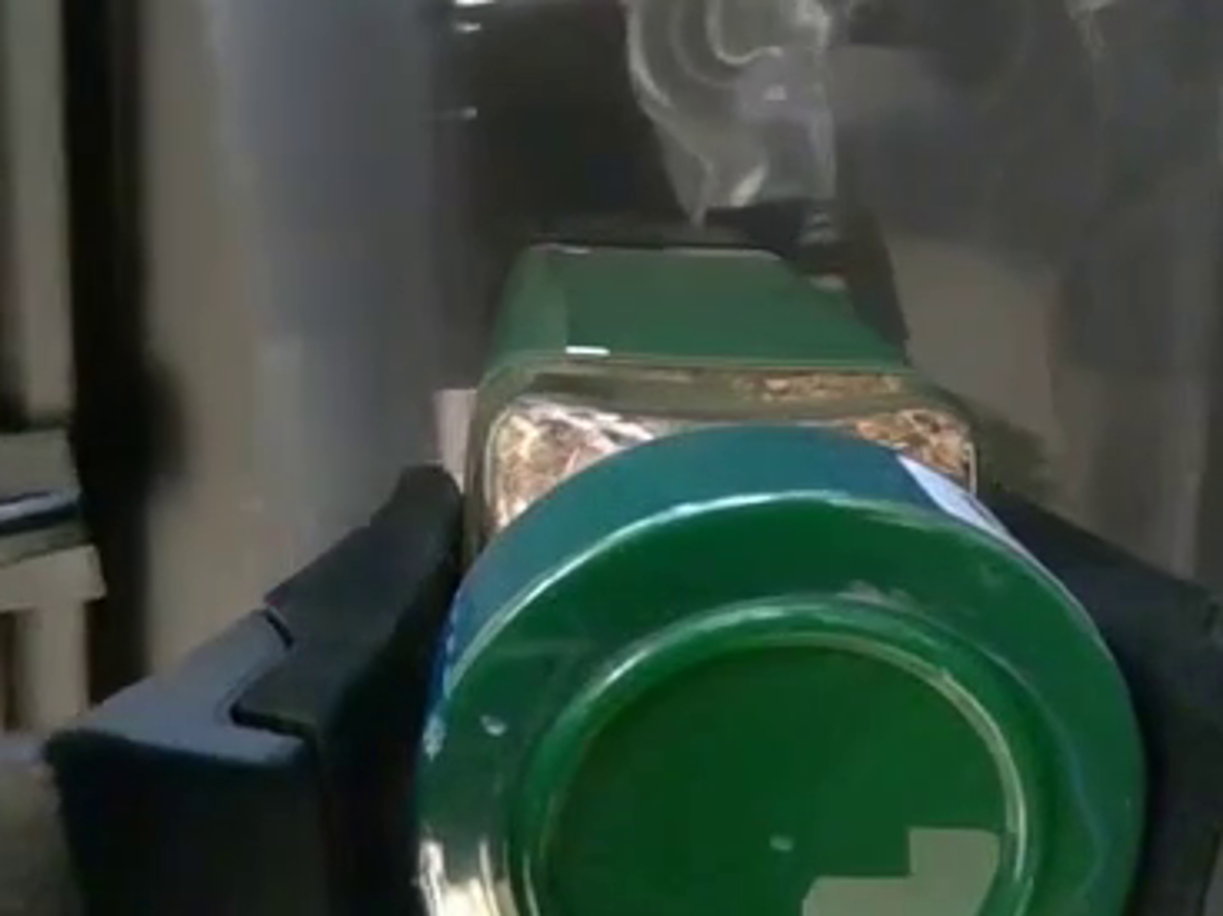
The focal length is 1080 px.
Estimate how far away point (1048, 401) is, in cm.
17.8
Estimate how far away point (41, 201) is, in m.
0.15
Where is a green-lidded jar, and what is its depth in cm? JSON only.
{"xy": [778, 721], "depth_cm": 6.1}
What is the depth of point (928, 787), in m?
0.06
